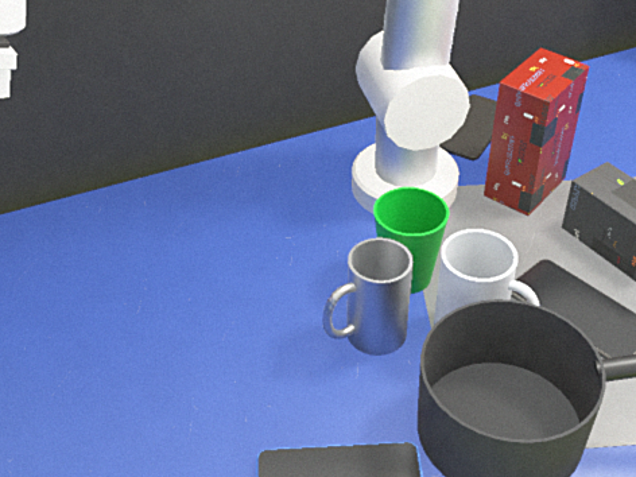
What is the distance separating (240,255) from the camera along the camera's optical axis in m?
1.11

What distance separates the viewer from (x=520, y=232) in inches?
44.59

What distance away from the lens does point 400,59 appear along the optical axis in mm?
1028

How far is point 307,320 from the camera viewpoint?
1.03 metres

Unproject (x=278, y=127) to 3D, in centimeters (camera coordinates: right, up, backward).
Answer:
(-5.6, 15.6, -129.9)

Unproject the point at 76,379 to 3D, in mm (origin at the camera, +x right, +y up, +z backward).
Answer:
(-252, -147, -973)

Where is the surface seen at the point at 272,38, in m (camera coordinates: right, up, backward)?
(-0.058, 0.260, -1.203)

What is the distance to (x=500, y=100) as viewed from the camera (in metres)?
1.08

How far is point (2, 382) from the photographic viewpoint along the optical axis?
971mm

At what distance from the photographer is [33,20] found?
3.471 feet

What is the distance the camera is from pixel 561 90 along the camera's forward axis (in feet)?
3.46

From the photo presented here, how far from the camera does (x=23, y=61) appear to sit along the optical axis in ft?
3.56

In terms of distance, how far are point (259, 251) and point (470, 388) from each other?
12.27 inches
